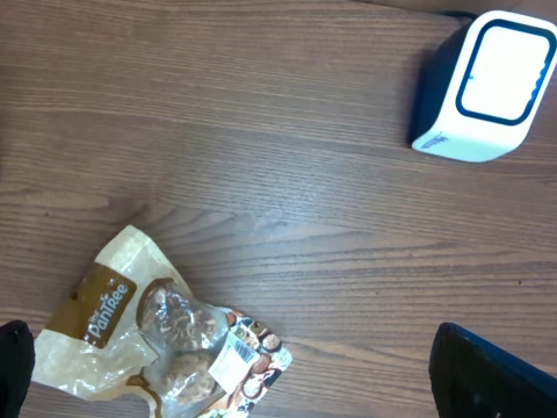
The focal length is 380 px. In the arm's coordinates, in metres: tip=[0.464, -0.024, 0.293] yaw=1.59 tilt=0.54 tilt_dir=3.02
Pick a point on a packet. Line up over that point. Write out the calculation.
Packet: pixel (134, 338)
Spot straight below the gripper: (202, 265)
Error right in the image ≈ -0.064 m
Error up in the image ≈ -0.067 m
Image right, in the arm's axes = (cos(yaw), sin(yaw)) = (cos(1.59), sin(1.59)) = (-0.019, 1.000)
Image up, in the arm's axes = (-sin(yaw), cos(yaw)) = (-1.000, -0.019)
Move = error right * image right + error up * image up = -0.064 * (-0.019, 1.000) + (-0.067) * (-1.000, -0.019) = (0.068, -0.063) m
Goal = tip + move = (0.464, -0.024) + (0.068, -0.063) = (0.532, -0.087) m
Distance to move = sqrt(0.068^2 + (-0.063)^2) = 0.093 m
Lined up already (within 0.02 m)? 0.093 >= 0.02, so no
